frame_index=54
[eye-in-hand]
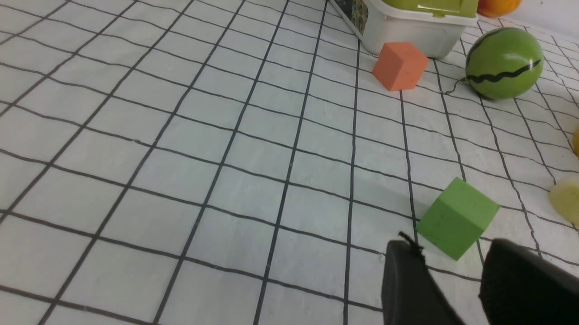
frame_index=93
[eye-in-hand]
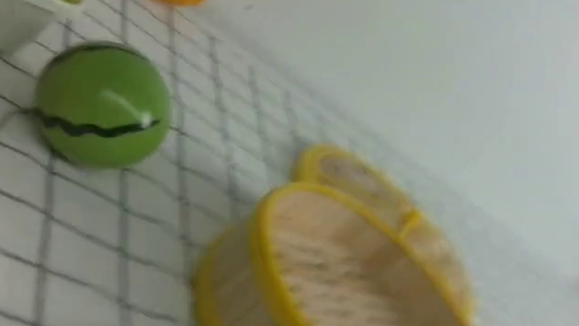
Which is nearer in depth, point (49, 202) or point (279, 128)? point (49, 202)
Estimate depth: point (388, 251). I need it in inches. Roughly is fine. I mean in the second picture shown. 26 inches
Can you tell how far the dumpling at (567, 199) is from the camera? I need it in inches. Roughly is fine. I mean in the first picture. 14 inches
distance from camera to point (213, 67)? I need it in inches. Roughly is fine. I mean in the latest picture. 29 inches
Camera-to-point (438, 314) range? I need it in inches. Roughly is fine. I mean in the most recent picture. 25 inches
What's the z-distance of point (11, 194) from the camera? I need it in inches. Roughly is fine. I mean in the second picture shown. 18 inches
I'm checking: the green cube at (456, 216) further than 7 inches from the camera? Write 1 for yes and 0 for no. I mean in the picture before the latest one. 1
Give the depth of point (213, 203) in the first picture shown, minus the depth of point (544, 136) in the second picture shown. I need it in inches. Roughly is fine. -28 inches
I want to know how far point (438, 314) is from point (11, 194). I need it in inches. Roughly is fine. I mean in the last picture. 13 inches
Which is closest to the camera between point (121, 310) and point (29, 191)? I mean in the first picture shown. point (121, 310)
